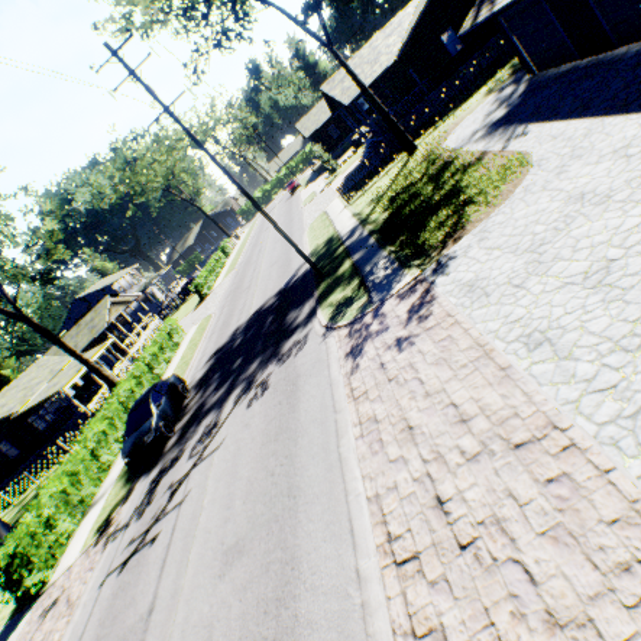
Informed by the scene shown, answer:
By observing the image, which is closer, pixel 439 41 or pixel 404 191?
pixel 404 191

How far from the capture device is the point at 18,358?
78044 mm

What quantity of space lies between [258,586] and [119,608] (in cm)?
518

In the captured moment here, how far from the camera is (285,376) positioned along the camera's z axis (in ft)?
47.7

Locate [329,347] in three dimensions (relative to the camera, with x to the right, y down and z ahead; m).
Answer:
(0.27, 0.76, 13.72)

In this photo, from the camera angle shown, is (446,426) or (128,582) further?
(128,582)

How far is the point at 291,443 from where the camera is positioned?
11.1 m

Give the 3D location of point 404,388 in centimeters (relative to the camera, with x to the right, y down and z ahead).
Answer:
(167, 131, 927)

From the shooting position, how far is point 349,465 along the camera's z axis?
885 centimetres

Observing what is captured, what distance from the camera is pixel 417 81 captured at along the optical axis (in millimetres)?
33556

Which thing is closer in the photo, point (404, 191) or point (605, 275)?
point (605, 275)

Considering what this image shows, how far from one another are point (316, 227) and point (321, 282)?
1184 centimetres

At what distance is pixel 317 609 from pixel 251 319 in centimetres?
1815

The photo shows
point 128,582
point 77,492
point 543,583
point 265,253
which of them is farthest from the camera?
point 265,253

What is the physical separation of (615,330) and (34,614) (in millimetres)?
17908

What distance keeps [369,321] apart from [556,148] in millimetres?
7133

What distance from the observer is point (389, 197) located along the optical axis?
2217 centimetres

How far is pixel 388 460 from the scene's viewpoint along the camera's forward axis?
8.09 meters

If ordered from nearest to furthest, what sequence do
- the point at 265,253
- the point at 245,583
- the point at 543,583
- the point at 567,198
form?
the point at 543,583 < the point at 245,583 < the point at 567,198 < the point at 265,253

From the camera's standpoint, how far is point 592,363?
6487 mm

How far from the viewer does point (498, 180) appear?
44.3ft

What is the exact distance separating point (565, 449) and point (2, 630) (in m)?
19.0

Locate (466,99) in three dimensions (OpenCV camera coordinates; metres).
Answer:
(8.84, -13.40, 26.77)
